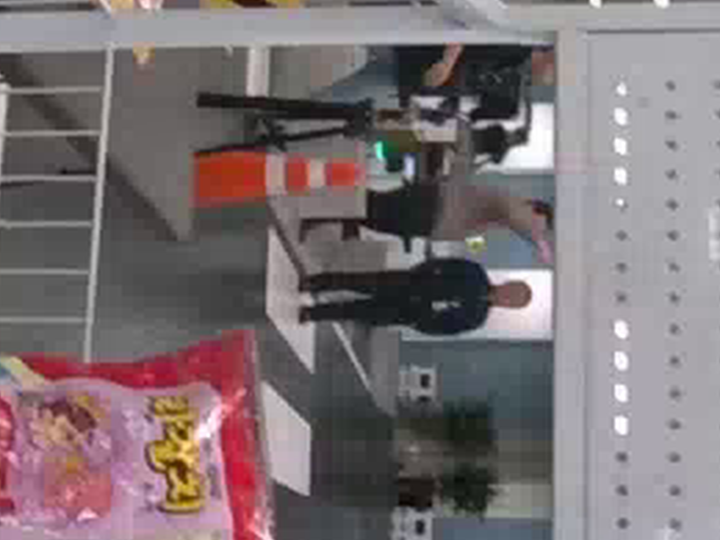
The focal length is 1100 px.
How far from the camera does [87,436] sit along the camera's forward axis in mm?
503

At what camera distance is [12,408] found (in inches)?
19.47

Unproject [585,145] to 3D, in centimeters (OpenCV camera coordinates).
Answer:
(11.5, -6.2, 57.4)

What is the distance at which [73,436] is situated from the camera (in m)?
0.500

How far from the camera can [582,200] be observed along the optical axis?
0.565 m

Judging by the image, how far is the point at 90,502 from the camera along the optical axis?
1.605 ft

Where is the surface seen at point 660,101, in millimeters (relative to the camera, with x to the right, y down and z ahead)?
(153, -85, 577)

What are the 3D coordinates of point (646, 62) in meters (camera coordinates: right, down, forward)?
(0.147, -0.105, 0.584)

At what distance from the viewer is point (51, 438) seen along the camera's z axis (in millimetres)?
494

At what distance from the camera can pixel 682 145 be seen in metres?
0.569

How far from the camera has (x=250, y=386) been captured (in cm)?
56.1

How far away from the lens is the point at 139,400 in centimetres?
52.7
